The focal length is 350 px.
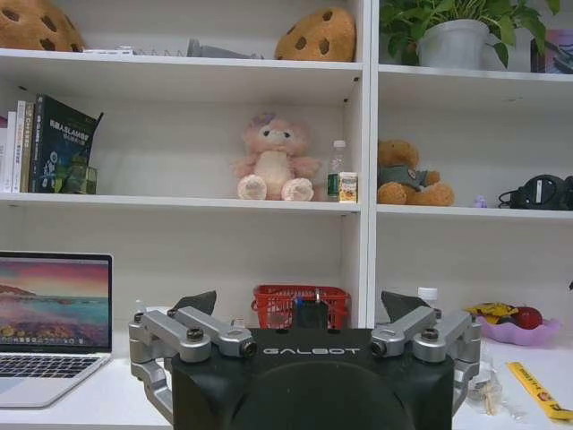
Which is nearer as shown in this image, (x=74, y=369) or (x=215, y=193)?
(x=74, y=369)

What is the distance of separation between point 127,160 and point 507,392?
3.580 ft

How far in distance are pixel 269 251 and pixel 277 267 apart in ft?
0.178

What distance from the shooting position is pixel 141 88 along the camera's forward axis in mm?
985

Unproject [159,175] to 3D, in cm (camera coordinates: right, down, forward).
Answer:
(-37.1, -12.9, 106.6)

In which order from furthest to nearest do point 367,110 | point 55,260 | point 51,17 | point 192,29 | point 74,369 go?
point 192,29
point 51,17
point 367,110
point 55,260
point 74,369

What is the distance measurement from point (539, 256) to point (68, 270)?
4.223 feet

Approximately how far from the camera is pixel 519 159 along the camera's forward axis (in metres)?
1.102

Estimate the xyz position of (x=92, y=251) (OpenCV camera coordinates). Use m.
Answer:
(-0.560, 0.099, 1.034)

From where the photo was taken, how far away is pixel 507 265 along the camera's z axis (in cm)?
107.8

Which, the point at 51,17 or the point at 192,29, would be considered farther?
the point at 192,29

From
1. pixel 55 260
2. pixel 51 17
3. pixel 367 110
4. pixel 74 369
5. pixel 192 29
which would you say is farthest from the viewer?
pixel 192 29

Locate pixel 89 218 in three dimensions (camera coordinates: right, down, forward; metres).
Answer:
(-0.579, 0.001, 1.054)

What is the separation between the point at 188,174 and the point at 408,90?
673mm

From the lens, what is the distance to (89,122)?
3.425 ft

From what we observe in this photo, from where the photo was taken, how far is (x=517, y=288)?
3.528ft

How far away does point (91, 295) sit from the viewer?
0.700 m

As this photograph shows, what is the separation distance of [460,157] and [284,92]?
586 mm

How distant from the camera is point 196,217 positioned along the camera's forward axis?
3.485 ft

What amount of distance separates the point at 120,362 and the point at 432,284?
34.14 inches

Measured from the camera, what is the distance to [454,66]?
2.894 ft

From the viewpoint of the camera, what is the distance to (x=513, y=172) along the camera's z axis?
1099mm
